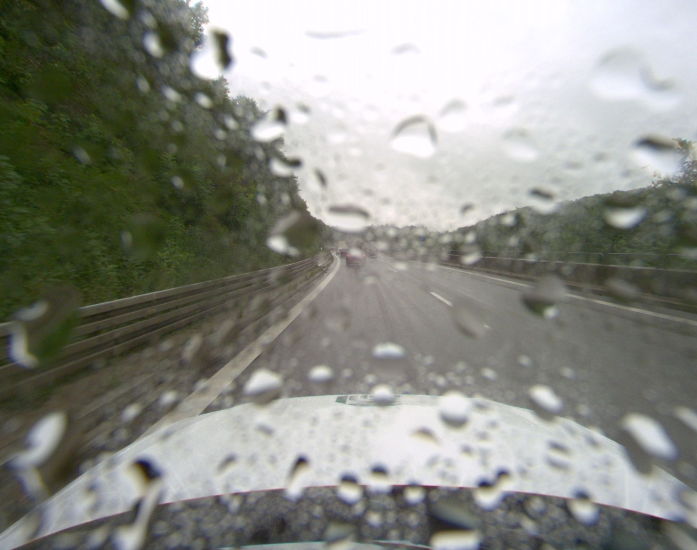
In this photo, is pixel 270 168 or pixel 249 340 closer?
pixel 249 340

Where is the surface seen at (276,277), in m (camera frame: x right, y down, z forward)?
(-2.73, 0.04, 15.18)

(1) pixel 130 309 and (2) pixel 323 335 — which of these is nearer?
(1) pixel 130 309

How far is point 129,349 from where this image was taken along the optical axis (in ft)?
17.8

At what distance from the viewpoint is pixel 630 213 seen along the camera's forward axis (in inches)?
834

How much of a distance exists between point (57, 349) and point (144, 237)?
6.38m

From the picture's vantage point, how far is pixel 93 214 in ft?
29.0

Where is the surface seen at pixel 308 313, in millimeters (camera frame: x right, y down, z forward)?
(-936, 880, 9407)

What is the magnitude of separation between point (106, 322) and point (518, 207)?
44631mm

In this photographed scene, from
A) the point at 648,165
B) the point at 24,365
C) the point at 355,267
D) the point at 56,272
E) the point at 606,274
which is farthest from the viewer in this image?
the point at 355,267

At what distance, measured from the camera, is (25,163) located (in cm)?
839

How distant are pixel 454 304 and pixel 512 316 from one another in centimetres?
191

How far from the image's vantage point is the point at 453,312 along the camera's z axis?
941cm

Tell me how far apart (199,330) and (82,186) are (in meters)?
6.35

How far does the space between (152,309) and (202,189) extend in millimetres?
10077

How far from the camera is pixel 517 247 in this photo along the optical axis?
123 ft

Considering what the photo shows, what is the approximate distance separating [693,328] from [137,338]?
9172 mm

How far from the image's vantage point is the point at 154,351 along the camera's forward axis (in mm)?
5667

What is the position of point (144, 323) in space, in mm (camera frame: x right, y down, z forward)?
(-2873, 658, 5743)

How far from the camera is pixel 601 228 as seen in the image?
23160 millimetres

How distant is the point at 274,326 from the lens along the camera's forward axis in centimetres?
798

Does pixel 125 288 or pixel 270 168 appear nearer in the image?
pixel 125 288

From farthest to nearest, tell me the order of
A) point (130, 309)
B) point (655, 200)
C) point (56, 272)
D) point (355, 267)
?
1. point (355, 267)
2. point (655, 200)
3. point (56, 272)
4. point (130, 309)
